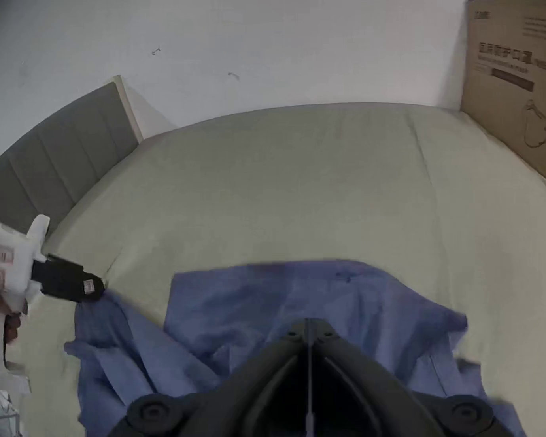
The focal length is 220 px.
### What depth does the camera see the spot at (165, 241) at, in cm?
34.5

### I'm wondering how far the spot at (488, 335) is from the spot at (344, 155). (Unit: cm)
39.2

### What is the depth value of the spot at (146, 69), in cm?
79.5

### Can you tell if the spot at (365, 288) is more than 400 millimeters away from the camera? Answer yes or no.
no

